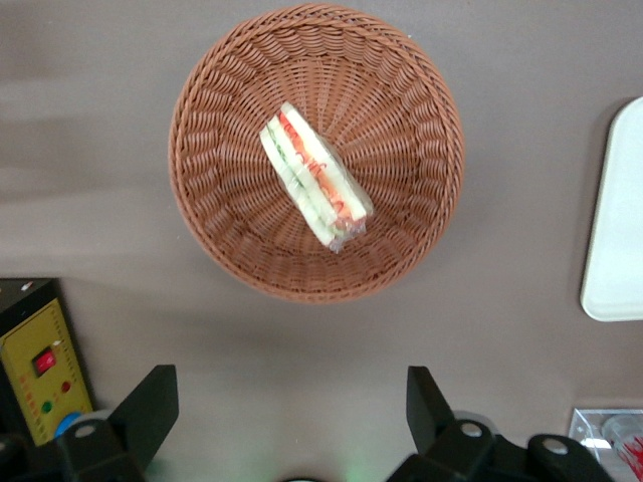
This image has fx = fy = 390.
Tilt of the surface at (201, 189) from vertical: 30°
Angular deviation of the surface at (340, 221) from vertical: 63°
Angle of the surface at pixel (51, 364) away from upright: 2°
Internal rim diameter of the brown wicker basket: 27.2 cm
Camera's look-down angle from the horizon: 69°
